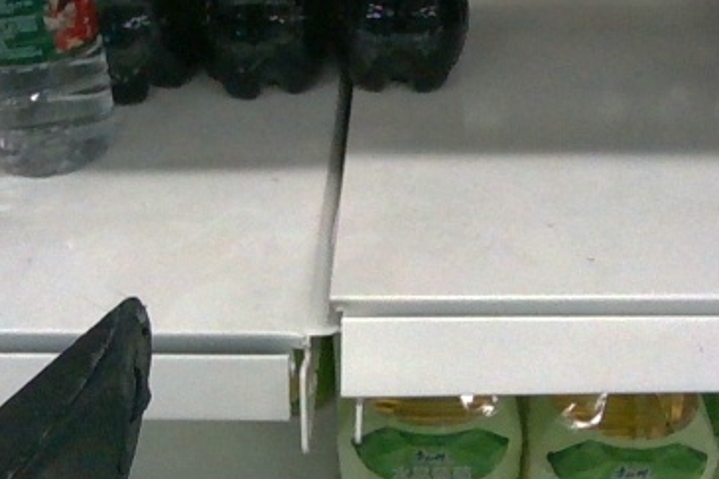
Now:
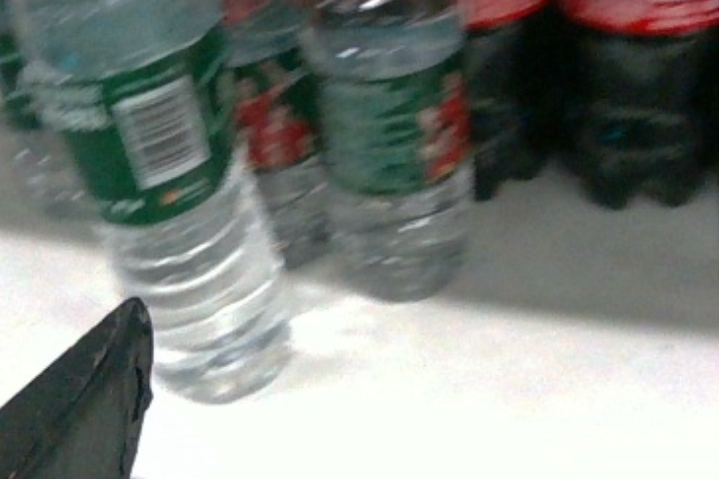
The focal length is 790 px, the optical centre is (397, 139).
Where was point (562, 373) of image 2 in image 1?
[187, 206]
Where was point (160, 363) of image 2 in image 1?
out of view
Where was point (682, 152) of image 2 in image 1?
[291, 36]
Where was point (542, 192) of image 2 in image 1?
[189, 94]
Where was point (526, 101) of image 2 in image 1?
[161, 6]
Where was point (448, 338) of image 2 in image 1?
[90, 195]
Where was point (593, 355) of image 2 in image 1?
[215, 192]
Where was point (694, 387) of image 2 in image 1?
[294, 202]
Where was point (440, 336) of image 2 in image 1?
[83, 195]
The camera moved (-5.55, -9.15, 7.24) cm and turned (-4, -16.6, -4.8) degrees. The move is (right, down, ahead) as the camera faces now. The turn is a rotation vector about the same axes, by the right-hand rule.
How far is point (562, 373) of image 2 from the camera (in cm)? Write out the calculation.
In image 1: (187, 206)
Lens distortion: small
With the camera's turn undone = (187, 206) rotated by (4, 16.6, 4.8) degrees = (418, 141)
Parallax in y = 141 − 373 = -232 px
Pixels from centre = 141 − 139 = 2 px
Depth = (focal length × move down − pixels from centre × move ahead) / parallax = (790 × (-9.15) − 2 × 7.24) / (-232) = (-7228.5 − 14.48) / (-232) = -7242.98 / (-232) = 31.2 cm
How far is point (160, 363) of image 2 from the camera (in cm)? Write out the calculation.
In image 1: out of view, so can't triangulate
Depth by eye ≈ 30.0 cm
